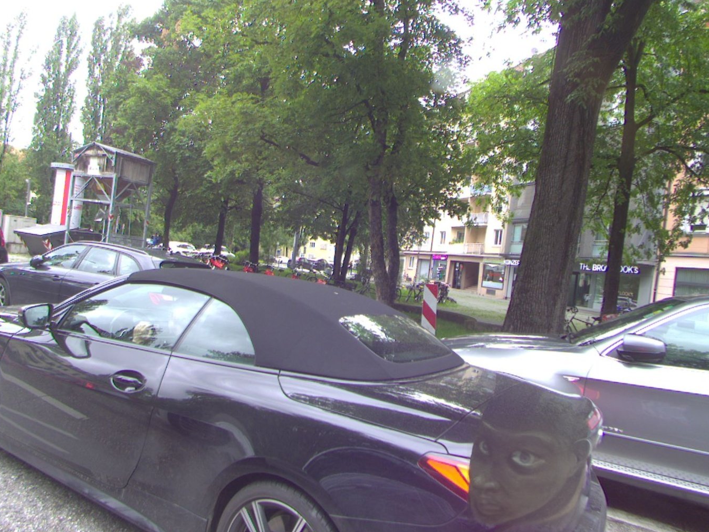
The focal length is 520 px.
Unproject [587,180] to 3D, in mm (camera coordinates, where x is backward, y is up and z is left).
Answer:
(-9975, 1527, -4283)

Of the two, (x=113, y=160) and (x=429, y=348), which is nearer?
(x=429, y=348)

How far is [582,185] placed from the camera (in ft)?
32.3

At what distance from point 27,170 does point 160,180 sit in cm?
5270

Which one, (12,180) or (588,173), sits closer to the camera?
(588,173)

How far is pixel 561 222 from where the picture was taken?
9749 mm

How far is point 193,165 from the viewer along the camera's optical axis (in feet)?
60.0

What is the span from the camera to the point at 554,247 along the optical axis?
974 centimetres

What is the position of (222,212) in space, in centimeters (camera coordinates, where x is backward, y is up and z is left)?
(-3244, 324, 837)

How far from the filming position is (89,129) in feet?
208

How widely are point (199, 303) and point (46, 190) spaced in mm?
69076

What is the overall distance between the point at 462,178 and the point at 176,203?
20.8 meters

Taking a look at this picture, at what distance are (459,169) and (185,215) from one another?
23.1 meters

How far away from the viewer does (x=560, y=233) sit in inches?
384

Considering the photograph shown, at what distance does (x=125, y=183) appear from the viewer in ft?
61.2

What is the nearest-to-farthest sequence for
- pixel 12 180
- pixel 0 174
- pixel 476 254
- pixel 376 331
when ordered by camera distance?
pixel 376 331 < pixel 476 254 < pixel 0 174 < pixel 12 180

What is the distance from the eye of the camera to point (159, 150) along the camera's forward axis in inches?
849

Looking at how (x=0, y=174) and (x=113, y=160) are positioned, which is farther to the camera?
(x=0, y=174)

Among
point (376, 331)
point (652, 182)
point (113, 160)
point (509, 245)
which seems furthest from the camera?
point (509, 245)

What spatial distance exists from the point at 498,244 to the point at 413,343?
4538 cm

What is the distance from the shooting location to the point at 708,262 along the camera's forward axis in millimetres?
29179

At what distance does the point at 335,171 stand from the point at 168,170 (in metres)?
16.2

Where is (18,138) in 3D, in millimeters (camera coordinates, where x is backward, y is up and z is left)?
(-55631, 13666, 37560)
